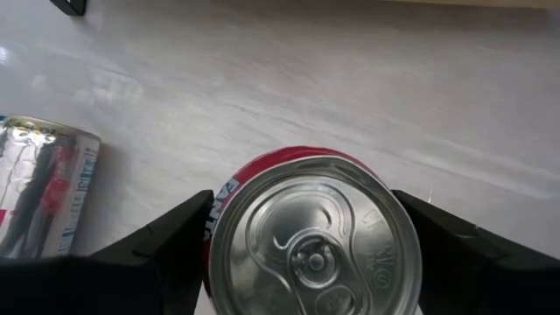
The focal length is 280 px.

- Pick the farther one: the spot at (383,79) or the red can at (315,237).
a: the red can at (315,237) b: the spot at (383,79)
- b
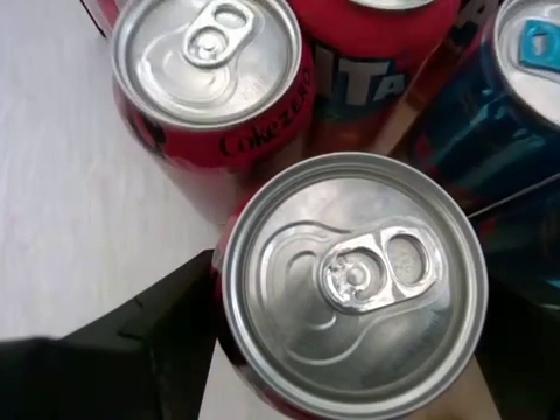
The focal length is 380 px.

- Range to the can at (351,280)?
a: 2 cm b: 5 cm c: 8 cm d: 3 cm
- c
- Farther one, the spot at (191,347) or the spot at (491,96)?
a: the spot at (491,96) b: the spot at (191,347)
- a
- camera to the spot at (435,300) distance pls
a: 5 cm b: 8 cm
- b
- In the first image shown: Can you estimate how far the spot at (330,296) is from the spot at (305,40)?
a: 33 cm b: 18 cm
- b
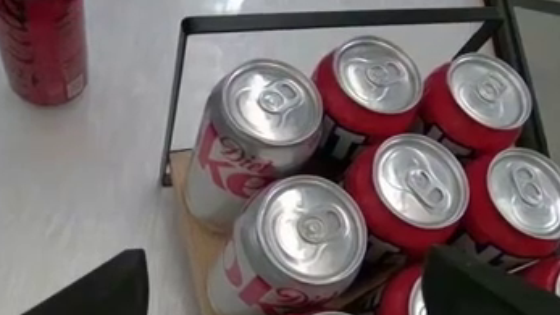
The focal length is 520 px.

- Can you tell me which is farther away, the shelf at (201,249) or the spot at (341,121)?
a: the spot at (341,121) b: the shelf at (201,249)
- b
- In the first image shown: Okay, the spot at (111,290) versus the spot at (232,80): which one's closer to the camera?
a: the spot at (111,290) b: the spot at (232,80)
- a
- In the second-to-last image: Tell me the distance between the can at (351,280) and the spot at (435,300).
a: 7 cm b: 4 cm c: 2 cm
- c
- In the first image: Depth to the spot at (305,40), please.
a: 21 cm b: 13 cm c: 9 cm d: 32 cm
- a
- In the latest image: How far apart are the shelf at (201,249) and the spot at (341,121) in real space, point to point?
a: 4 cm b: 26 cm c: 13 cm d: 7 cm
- c
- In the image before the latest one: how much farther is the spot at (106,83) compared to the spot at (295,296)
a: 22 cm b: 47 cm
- a
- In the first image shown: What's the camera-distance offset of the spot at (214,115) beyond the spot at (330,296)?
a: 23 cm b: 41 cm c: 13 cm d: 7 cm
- c
